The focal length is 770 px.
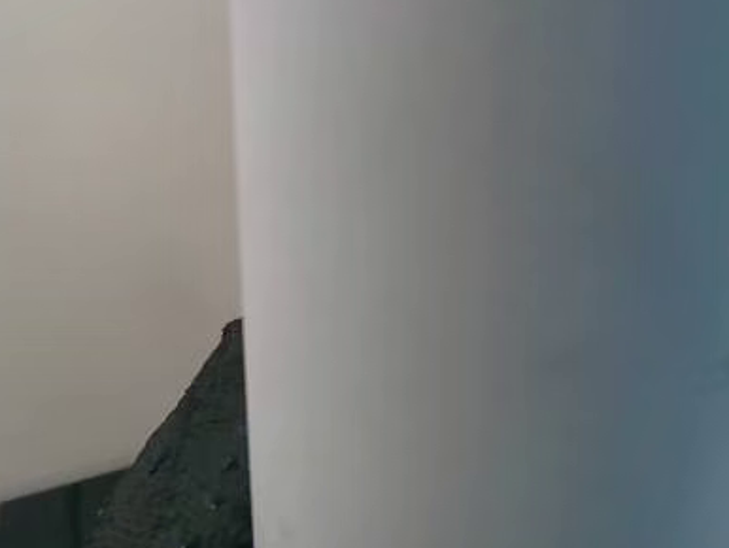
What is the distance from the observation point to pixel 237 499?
0.216ft

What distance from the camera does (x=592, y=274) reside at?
0.051m

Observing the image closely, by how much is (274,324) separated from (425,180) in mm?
18

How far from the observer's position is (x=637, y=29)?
45 millimetres

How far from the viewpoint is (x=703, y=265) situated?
5.1 centimetres

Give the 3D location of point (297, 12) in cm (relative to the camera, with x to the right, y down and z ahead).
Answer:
(-0.4, -1.7, 5.0)

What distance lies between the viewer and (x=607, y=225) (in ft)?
0.163

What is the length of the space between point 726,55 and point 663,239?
0.48 inches

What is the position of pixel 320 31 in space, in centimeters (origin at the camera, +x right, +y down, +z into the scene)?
(-0.3, -1.6, 5.0)

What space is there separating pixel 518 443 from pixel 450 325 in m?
0.010

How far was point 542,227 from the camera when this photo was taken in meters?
0.050

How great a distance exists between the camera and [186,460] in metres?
0.068

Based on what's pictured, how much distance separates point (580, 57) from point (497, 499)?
0.032 m

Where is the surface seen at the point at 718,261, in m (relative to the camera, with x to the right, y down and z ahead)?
(0.024, -0.001, 0.051)

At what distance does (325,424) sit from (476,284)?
17 millimetres

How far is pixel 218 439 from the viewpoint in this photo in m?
0.069

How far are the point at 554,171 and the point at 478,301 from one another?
1.0cm

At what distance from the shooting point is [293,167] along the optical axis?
54 millimetres
